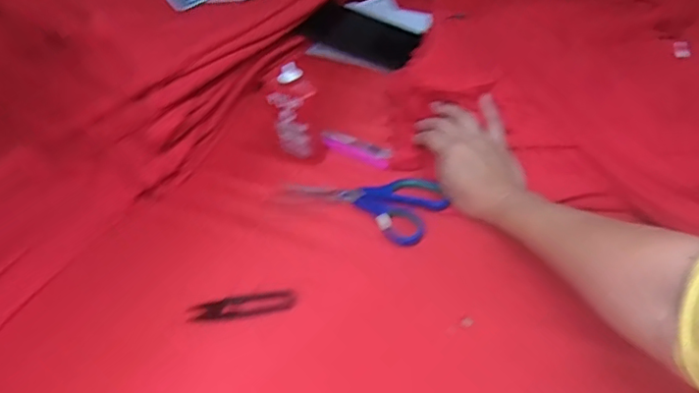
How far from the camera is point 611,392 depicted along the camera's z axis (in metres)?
0.444

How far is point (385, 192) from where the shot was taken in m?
0.606

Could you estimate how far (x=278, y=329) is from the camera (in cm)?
51.6

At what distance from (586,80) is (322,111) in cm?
32.9

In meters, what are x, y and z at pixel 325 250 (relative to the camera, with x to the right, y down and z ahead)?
(-0.024, 0.053, 0.567)

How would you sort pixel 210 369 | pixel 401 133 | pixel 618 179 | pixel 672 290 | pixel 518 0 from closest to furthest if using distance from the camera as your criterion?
pixel 672 290, pixel 210 369, pixel 618 179, pixel 401 133, pixel 518 0

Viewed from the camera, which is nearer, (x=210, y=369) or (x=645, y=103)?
(x=210, y=369)

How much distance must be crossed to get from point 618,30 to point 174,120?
22.11 inches

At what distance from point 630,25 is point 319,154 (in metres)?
0.447

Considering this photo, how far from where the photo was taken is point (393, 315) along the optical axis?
0.518 m

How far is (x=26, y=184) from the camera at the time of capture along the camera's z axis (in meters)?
0.615

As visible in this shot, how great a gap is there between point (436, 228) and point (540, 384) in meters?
0.178

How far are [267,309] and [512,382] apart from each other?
22.5 centimetres

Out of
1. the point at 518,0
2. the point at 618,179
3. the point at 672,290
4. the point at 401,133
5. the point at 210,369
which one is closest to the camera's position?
the point at 672,290

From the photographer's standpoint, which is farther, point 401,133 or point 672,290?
point 401,133

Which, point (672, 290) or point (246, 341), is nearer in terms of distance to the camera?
point (672, 290)

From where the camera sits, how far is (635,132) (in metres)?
0.578

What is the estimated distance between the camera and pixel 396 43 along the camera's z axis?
81.8 cm

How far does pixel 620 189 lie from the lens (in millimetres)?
561

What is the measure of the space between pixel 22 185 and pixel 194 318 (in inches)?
9.96

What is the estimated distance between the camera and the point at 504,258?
1.781 ft

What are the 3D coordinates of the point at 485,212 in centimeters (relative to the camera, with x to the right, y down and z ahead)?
(13.2, 1.6, 55.5)

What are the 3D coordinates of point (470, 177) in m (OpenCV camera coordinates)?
(0.117, -0.018, 0.551)
